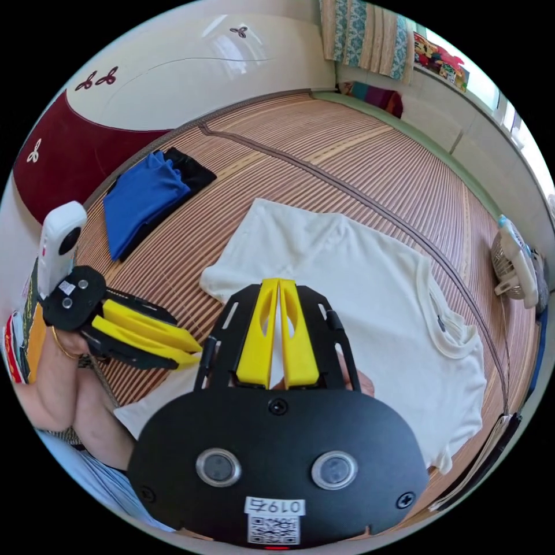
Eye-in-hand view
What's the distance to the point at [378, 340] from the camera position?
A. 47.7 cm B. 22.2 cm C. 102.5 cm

B

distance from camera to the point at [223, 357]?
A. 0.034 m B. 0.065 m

B

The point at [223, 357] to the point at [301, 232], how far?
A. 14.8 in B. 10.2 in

B

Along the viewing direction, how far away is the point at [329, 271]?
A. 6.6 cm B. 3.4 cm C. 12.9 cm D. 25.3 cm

D

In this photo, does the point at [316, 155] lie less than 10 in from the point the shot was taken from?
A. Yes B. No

B

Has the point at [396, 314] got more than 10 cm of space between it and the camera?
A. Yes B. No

A

